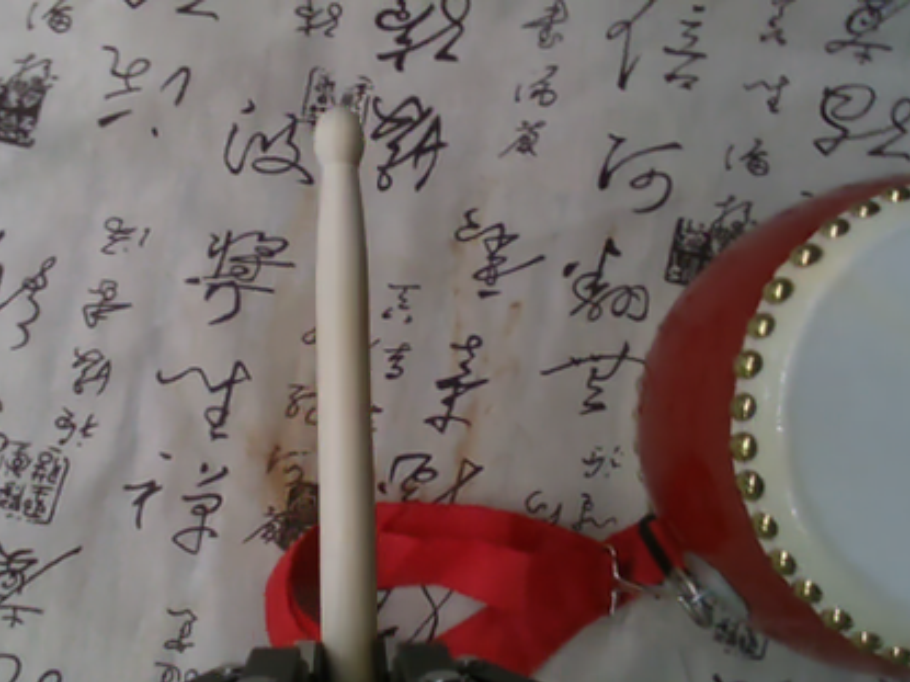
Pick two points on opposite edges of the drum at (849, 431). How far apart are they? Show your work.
Actual size: about 16.2 cm
Edge pixels: (849, 187), (849, 665)
Size in the image = 665 - 187 = 478 px
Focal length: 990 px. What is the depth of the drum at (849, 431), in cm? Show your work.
Depth = focal length * actual size / size in the image = 990 * 16.2 / 478 = 33.6 cm
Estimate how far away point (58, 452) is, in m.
0.412
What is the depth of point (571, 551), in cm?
40.7
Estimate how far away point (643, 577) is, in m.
0.415
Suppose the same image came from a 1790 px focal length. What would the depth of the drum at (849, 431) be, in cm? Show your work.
Depth = focal length * actual size / size in the image = 1790 * 16.2 / 478 = 60.7 cm
